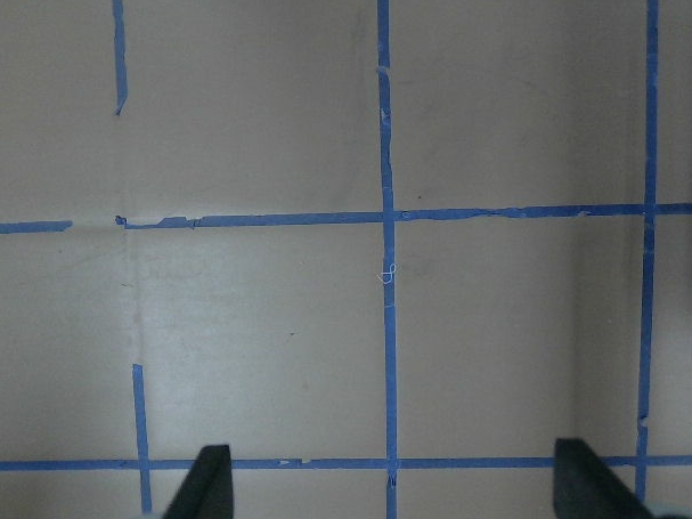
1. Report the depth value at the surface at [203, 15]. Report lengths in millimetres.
~484 millimetres.
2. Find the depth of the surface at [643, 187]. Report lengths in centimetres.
~48.1 centimetres.
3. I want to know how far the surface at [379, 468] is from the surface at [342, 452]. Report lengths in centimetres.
~3.9 centimetres.
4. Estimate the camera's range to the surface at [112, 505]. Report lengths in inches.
~21.0 inches.
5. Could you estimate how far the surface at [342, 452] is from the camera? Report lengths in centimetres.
~51.8 centimetres.
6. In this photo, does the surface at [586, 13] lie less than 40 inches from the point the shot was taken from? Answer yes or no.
Yes.
